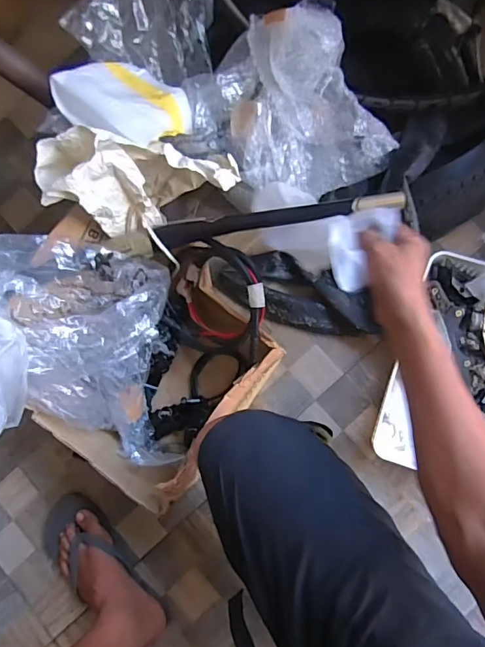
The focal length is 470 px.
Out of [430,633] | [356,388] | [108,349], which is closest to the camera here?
[430,633]

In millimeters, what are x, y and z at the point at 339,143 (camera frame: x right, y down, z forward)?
(140, -255, 690)

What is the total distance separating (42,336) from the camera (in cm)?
58.8

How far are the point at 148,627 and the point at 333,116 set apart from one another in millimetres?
804

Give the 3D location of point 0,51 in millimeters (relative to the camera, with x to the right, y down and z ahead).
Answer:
(-296, -330, 609)

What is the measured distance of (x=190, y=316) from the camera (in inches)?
30.08

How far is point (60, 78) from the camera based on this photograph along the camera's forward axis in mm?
588

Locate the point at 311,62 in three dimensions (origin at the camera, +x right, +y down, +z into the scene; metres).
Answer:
(0.090, -0.333, 0.628)

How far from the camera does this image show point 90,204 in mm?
606

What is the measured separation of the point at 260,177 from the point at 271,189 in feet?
0.317

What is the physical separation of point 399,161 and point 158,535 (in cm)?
69.4

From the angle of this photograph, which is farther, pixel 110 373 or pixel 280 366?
pixel 280 366

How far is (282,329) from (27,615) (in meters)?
0.654

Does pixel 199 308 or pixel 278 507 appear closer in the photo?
pixel 278 507

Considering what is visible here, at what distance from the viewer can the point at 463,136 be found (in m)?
0.691

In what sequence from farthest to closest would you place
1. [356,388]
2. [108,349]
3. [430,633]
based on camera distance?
[356,388]
[108,349]
[430,633]

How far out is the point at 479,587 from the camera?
36.7 cm

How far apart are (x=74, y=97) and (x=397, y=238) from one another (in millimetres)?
420

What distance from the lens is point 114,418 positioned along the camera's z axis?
2.377 ft

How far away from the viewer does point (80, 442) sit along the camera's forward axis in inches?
26.13

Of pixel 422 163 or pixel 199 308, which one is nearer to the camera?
pixel 422 163

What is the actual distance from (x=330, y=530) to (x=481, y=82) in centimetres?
68.7

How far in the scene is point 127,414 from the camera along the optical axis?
28.35 inches
